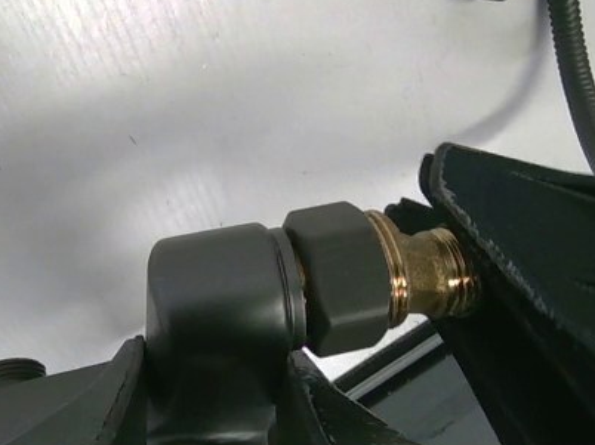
**Question:** Please check if the dark nut at (335, 240)'s width goes beyond 2.8 centimetres. Write 1 for yes and 0 for no.
**Answer:** 0

**Question:** i need the depth for the dark nut at (335, 240)
Measure in cm. Number only.
**Answer:** 12.0

**Question:** Check the length of the dark nut at (335, 240). Measure in cm. Number only.
**Answer:** 3.2

